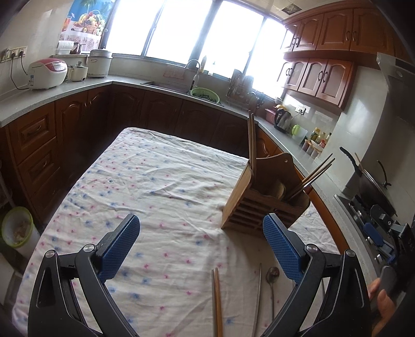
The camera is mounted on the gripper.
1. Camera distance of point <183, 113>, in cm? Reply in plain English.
The depth of point <183, 113> is 134.6 cm.
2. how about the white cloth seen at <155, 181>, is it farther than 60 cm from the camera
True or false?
False
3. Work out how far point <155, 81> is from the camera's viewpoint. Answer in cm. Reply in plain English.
Relative to the camera, point <155, 81> sits at a depth of 164.9 cm.
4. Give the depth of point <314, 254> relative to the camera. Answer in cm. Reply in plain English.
The distance between the lens and point <314, 254> is 5.7 cm.
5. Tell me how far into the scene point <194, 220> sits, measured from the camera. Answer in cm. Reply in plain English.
The estimated depth of point <194, 220> from the camera is 31.6 cm.
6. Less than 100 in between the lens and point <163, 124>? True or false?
True
